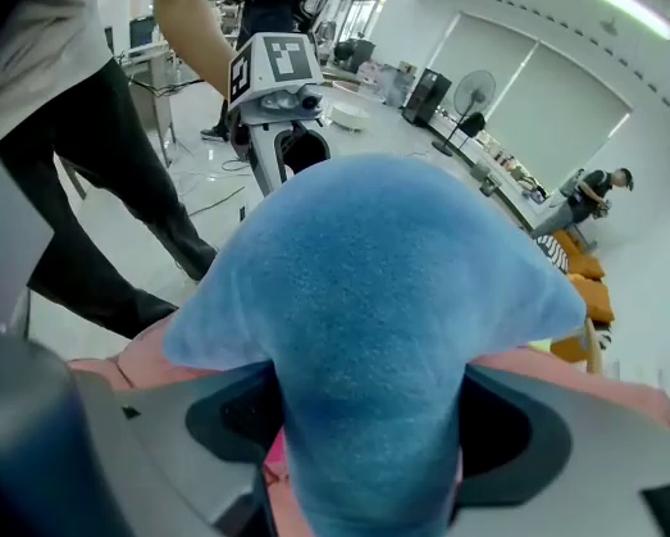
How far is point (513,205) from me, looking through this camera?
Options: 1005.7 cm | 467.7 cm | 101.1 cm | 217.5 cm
217.5 cm
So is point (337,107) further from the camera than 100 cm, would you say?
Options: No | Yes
Yes
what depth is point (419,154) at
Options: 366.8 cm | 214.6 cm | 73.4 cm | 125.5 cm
214.6 cm
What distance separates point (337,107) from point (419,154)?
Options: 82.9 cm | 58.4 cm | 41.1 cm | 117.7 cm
117.7 cm
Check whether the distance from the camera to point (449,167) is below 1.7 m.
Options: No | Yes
No
